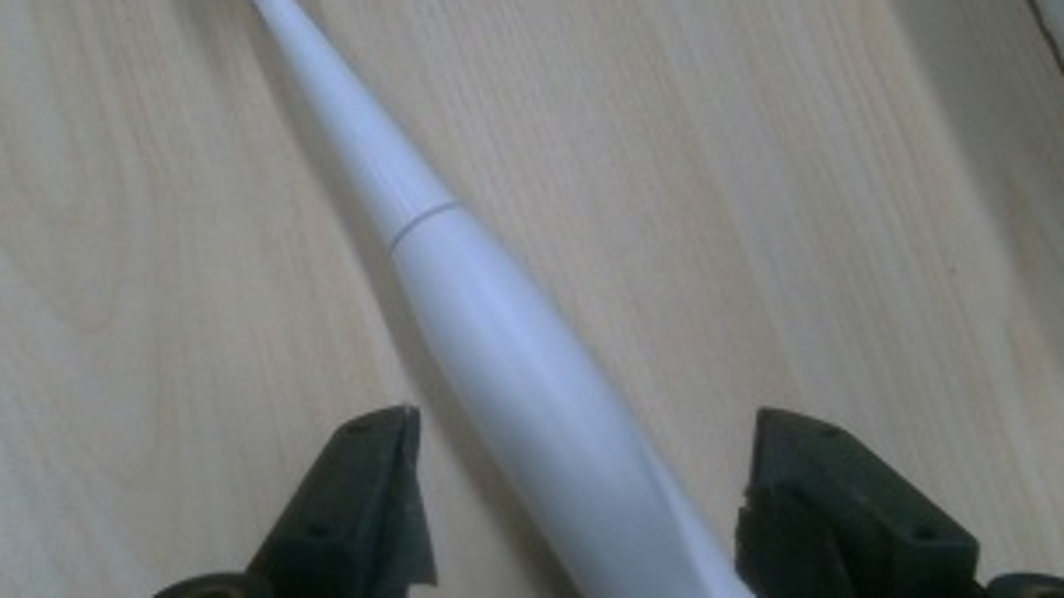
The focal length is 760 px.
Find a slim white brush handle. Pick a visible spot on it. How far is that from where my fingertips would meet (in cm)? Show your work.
Where the fingertips would meet: pixel (573, 457), depth ≈ 11.2 cm
Slim white brush handle: pixel (624, 529), depth ≈ 11.3 cm
Forward = object depth − fingertip depth = 11.3 − 11.2 = 0.1 cm
Right of the fingertips ≈ 0.8 cm
Down from the fingertips ≈ 1.1 cm
Distance = √(forward² + right² + down²) = √(0.1² + 0.8² + 1.1²) = 1.4 cm
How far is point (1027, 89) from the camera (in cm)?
17.8
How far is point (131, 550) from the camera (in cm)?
13.7
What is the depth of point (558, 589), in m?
0.146
